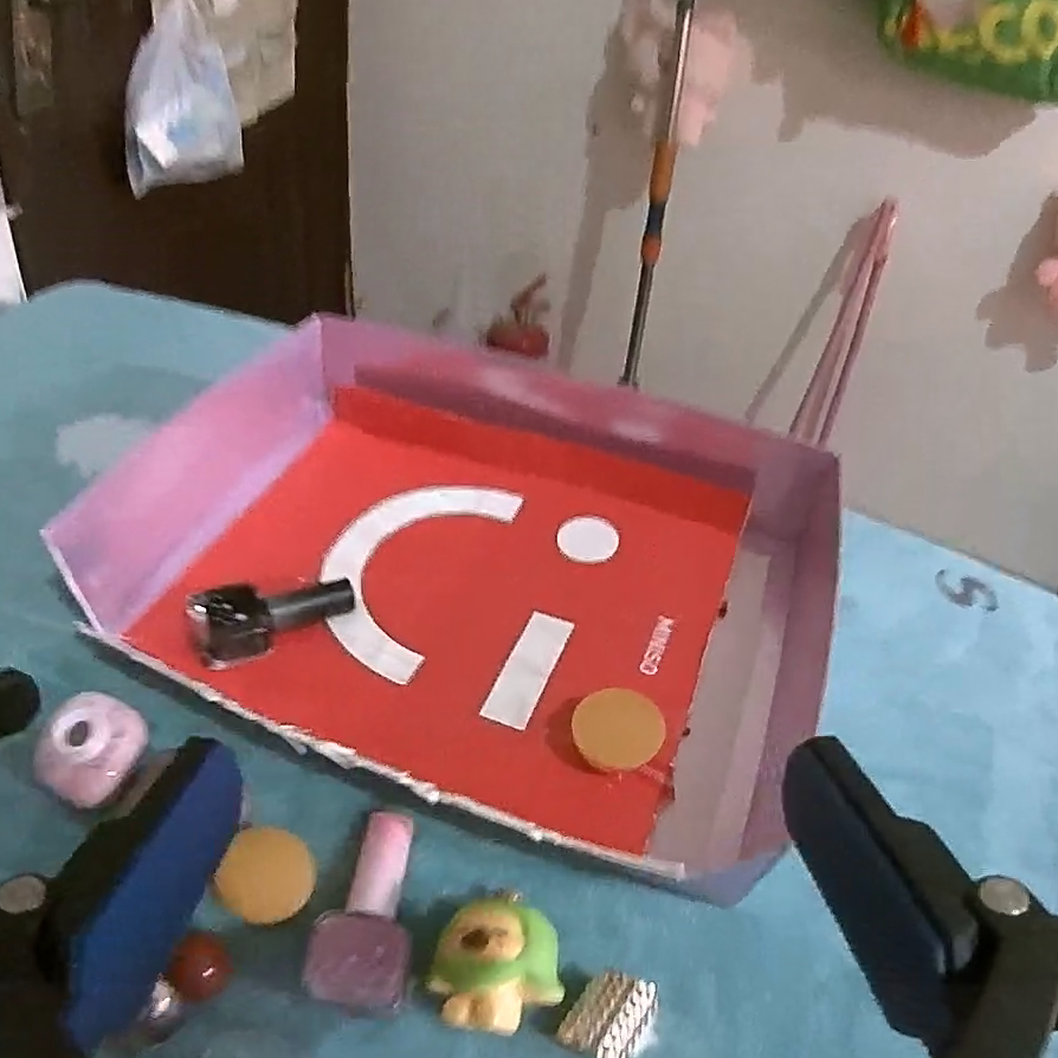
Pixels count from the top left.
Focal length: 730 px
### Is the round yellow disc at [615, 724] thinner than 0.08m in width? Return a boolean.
true

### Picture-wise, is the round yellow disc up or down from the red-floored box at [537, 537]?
down

